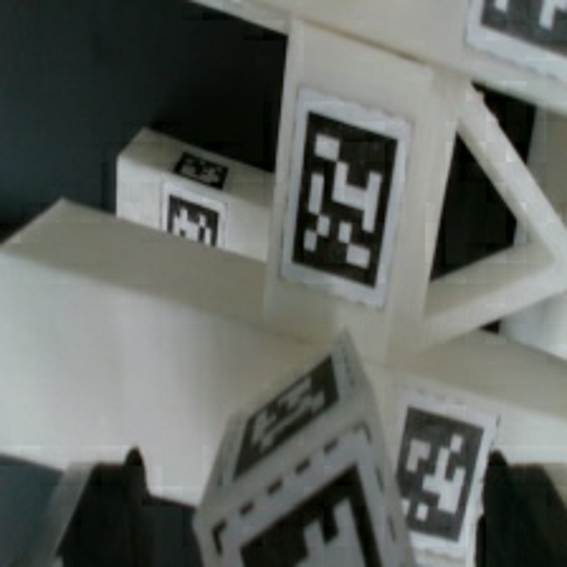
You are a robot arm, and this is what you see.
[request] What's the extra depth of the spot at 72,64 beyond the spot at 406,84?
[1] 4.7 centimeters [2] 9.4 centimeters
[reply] 2
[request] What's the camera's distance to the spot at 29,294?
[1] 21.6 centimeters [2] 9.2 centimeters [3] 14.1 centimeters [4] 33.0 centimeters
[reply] 2
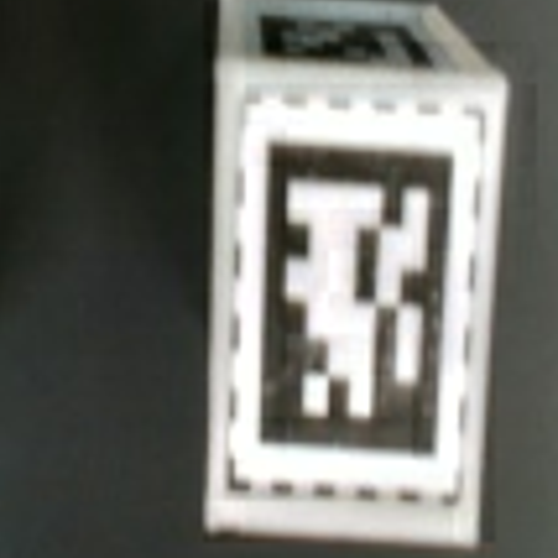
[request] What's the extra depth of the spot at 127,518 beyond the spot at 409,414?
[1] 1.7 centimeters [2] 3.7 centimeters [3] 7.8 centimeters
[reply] 2
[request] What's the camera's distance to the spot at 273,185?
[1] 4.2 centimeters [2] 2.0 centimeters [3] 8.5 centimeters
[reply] 3
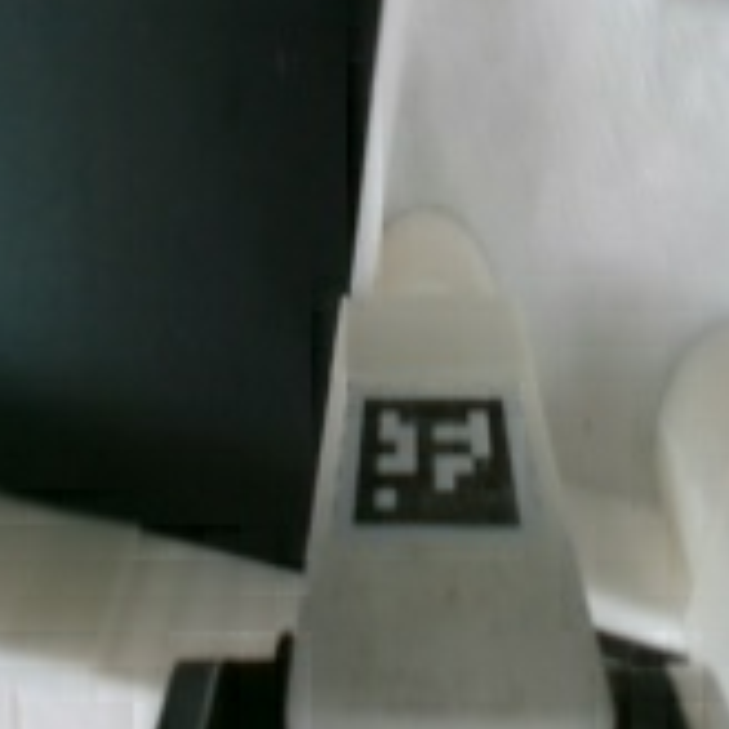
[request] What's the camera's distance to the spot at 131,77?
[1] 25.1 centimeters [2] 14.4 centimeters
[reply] 2
